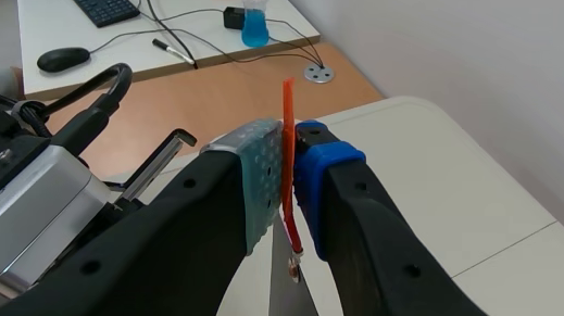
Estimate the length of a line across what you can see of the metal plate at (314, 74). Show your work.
Real size ≈ 7.0 cm
Edges: (304, 71), (333, 77)
Size in the image = √((333 − 304)² + (77 − 71)²) = 30 px
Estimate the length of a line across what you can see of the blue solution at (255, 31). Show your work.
Real size ≈ 9.0 cm
Edges: (255, 10), (255, 47)
Size in the image = 47 − 10 = 37 px
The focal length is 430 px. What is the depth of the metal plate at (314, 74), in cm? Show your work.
Depth = focal length × real size / size in the image = 430 × 7.0 / 30 = 100.3 cm
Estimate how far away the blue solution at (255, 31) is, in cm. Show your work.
Depth = focal length × real size / size in the image = 430 × 9.0 / 37 = 104.6 cm
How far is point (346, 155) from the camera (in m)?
0.102
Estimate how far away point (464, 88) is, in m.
0.767
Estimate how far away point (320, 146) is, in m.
0.109
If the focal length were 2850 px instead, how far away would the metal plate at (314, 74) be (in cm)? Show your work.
Depth = focal length × real size / size in the image = 2850 × 7.0 / 30 = 665.0 cm
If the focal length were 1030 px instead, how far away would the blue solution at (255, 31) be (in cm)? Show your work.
Depth = focal length × real size / size in the image = 1030 × 9.0 / 37 = 250.5 cm
